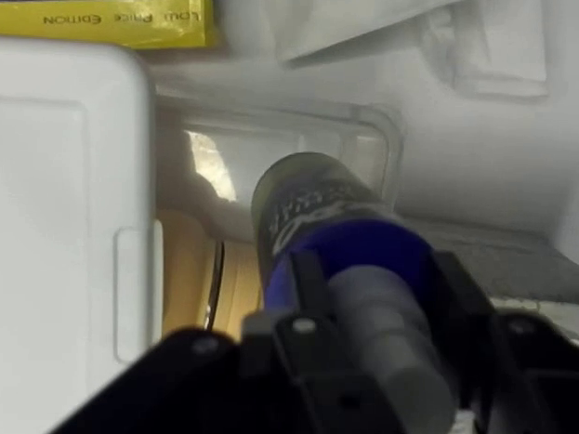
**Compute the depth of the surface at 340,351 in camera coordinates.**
12.0 centimeters, roughly.

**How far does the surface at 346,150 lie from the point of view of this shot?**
The camera is 39.8 centimeters from the surface at 346,150.

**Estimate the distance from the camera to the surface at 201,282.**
I'd say 32.7 centimeters.

